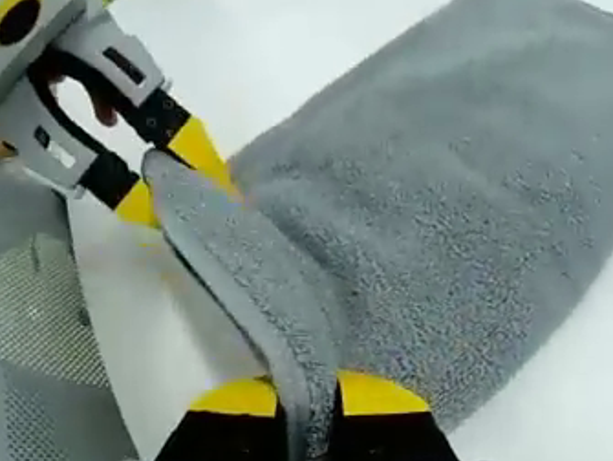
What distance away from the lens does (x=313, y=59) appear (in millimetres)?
277

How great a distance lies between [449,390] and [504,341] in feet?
0.098

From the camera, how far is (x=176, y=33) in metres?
0.389

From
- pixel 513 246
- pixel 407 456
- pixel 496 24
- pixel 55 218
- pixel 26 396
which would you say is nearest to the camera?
pixel 407 456

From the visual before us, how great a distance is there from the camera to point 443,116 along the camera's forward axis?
7.74 inches

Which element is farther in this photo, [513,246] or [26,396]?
[26,396]

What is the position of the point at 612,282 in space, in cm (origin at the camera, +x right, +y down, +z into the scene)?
(14.0, 2.6, 13.7)

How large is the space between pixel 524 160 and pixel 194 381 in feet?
0.640

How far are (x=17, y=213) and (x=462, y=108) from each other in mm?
333

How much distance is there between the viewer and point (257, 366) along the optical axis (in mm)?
173

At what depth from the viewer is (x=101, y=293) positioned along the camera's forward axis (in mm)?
226

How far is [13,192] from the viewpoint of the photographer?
0.262 metres

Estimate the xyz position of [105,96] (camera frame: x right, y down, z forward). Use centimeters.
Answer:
(-10.2, -6.7, 17.0)

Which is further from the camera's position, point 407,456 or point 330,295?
point 330,295

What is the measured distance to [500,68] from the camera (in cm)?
20.1

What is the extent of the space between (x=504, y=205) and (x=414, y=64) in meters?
0.113

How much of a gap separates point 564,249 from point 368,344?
96 millimetres

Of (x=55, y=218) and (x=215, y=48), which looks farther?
(x=215, y=48)

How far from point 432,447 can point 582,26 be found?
288mm

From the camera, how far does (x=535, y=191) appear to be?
15.8 cm

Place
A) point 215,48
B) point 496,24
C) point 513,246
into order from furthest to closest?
point 215,48 → point 496,24 → point 513,246

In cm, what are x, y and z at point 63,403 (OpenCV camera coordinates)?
(-14.7, 10.9, 18.7)

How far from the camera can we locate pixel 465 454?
12.7 centimetres
